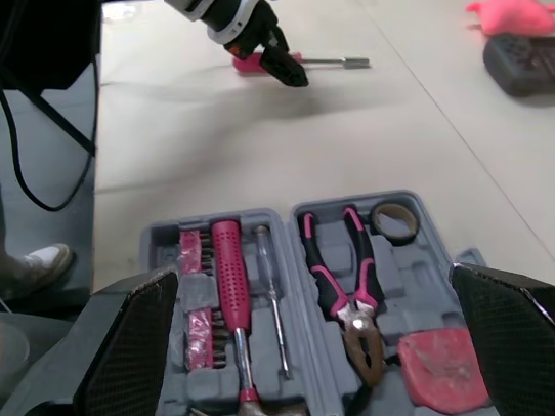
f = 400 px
Which one's nearer, the hammer at [232, 306] or the tape roll at [394, 217]? Answer in JSON.
Answer: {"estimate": "hammer"}
How wide should I open the fingers to get around the tape roll at [394, 217] in m? No need to be exact. Answer in JSON.
Answer: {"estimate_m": 0.04}
What is the distance between the camera and the slim screwdriver at [267, 271] in m? No need to be exact. Answer in JSON.
Answer: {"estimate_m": 0.33}
